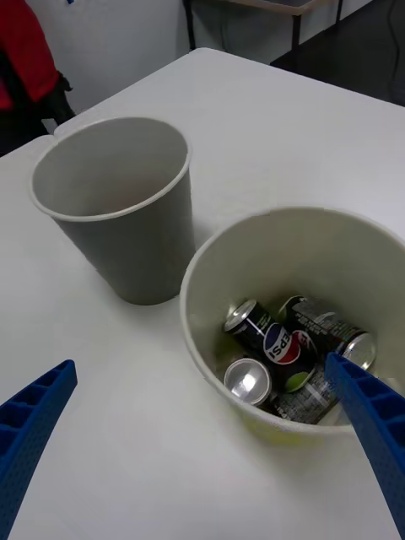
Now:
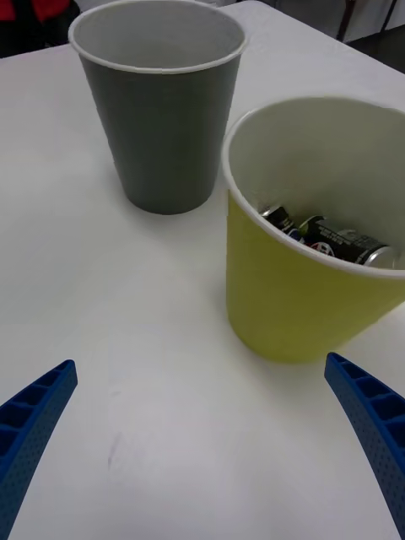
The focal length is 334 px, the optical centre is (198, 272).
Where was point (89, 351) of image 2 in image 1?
[108, 473]
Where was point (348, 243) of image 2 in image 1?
[325, 332]
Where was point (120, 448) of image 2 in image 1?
out of view
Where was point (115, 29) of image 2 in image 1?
[70, 158]
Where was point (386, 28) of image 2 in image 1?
[341, 18]
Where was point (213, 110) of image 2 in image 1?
[173, 222]
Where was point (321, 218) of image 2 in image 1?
[298, 300]
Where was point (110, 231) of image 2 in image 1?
[107, 337]
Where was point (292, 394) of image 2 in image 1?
[306, 480]
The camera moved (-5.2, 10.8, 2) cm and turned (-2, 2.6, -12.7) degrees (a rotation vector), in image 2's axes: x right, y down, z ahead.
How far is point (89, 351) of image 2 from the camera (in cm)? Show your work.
In image 1: (108, 473)
Lens distortion: small
Corrected for the turn = (108, 473) rotated by (2, -2.6, 12.7) degrees = (53, 435)
Parallax in y = 435 − 351 = 84 px
Pixels from centre = 435 − 272 = 163 px
Depth = (focal length × move down − pixels from centre × move ahead) / parallax = (334 × 10.8 − 163 × 2) / 84 = (3607.2 − 326) / 84 = 3281.2 / 84 = 39.1 cm
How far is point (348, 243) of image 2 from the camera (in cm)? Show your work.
In image 1: (325, 332)
Lens distortion: small
Corrected for the turn = (325, 332) rotated by (2, -2.6, 12.7) degrees = (293, 343)
Parallax in y = 343 − 243 = 100 px
Pixels from centre = 343 − 272 = 71 px
Depth = (focal length × move down − pixels from centre × move ahead) / parallax = (334 × 10.8 − 71 × 2) / 100 = (3607.2 − 142) / 100 = 3465.2 / 100 = 34.7 cm
